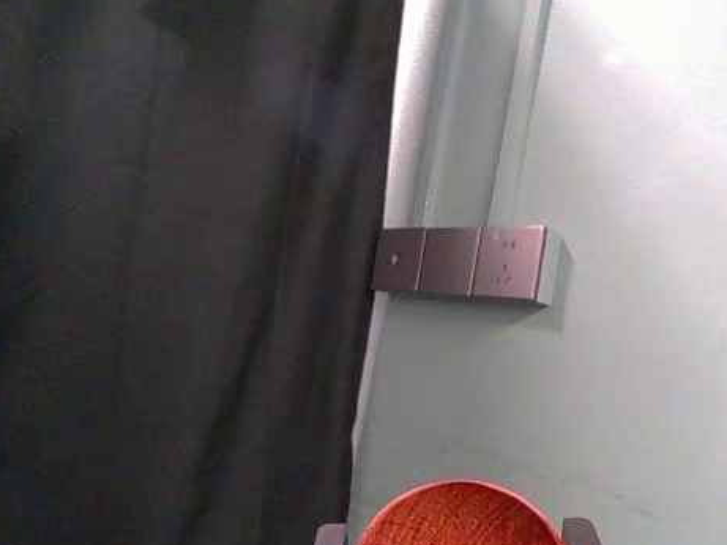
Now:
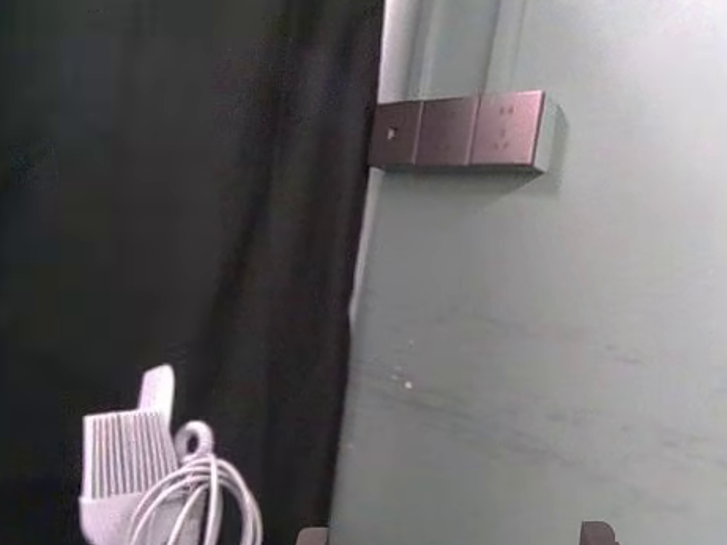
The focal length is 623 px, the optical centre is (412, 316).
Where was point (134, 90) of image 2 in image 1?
[140, 225]
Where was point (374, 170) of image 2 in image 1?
[379, 294]
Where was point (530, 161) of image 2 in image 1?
[533, 296]
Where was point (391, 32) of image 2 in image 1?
[397, 160]
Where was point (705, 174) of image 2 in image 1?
[713, 318]
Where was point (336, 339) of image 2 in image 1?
[337, 467]
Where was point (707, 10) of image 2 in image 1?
[707, 154]
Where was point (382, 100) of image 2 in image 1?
[387, 225]
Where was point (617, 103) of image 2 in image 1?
[620, 241]
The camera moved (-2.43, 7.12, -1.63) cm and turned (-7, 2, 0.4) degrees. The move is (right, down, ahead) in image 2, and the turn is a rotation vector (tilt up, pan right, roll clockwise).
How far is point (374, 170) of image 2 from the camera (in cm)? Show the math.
Match in image 1: (379, 294)
Lens distortion: small
Corrected for the turn = (379, 294) rotated by (7, -2, -0.4) degrees = (356, 217)
Disparity in y = 217 - 170 = 47 px
Pixels from centre = 217 - 316 = -99 px
Depth = (focal length * move down - pixels from centre * move ahead) / disparity = (623 * 7.12 - (-99) * (-1.63)) / 47 = (4435.76 - 161.37) / 47 = 4274.39 / 47 = 90.9 cm
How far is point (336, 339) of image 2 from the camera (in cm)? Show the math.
Match in image 1: (337, 467)
Lens distortion: small
Corrected for the turn = (337, 467) rotated by (7, -2, -0.4) degrees = (317, 389)
Disparity in y = 389 - 339 = 50 px
Pixels from centre = 389 - 316 = 73 px
Depth = (focal length * move down - pixels from centre * move ahead) / disparity = (623 * 7.12 - 73 * (-1.63)) / 50 = (4435.76 - (-118.99)) / 50 = 4554.75 / 50 = 91.1 cm
